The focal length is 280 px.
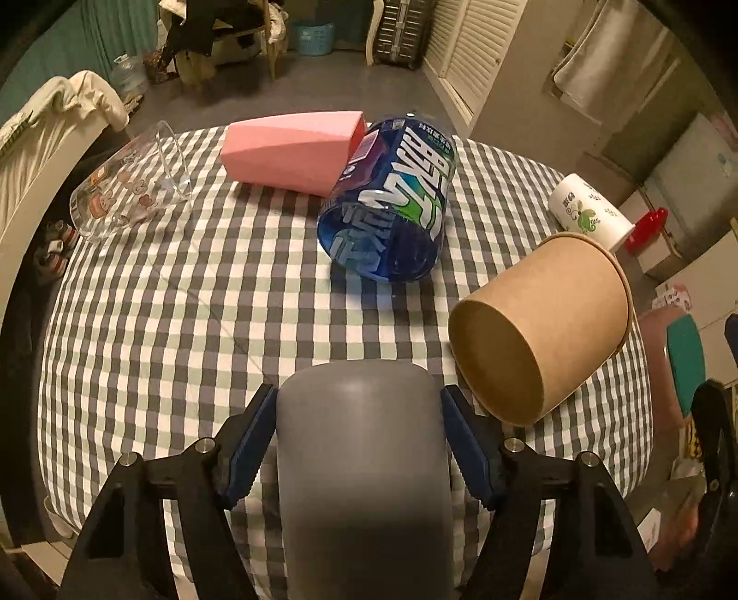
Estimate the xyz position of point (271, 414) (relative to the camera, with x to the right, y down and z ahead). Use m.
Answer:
(-0.034, 0.038, 0.102)

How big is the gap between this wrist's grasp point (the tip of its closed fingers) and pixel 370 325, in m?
0.045

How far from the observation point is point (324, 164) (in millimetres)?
155

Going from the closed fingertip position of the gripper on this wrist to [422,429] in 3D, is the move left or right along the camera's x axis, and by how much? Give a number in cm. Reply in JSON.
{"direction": "right", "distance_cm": 2.2}

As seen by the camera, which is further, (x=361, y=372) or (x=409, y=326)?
(x=409, y=326)

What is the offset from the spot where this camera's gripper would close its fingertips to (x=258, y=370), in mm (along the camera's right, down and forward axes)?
(-54, -5, 16)

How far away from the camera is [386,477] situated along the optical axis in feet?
0.256

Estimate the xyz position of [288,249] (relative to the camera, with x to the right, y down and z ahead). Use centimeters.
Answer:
(-4.5, -4.4, 17.7)

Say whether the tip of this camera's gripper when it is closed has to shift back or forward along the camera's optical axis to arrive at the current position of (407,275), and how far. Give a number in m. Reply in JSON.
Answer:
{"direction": "forward", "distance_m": 0.023}

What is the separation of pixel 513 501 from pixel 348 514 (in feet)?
0.161

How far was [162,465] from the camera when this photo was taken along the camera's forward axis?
6.4cm

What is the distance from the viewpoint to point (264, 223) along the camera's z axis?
0.183 m

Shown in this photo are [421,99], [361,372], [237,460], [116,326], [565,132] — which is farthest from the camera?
[421,99]

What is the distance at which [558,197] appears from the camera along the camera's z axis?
7.90 inches

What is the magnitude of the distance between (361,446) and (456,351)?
0.308 feet

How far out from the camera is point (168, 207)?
0.595ft

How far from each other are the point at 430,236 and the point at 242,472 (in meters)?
0.118

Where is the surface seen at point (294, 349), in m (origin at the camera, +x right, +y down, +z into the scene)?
(-0.035, 0.018, 0.153)

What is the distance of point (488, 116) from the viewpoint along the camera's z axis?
84.8 cm

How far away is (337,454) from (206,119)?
1610 millimetres

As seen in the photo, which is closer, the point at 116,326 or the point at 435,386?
the point at 435,386

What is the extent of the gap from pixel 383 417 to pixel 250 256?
0.136m

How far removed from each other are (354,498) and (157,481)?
61 millimetres

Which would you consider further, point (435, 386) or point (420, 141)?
point (420, 141)

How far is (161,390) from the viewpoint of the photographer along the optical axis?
133 millimetres

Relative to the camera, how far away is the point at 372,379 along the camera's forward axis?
0.315 ft

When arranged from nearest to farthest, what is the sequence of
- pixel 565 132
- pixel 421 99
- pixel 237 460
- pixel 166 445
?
pixel 237 460
pixel 166 445
pixel 565 132
pixel 421 99
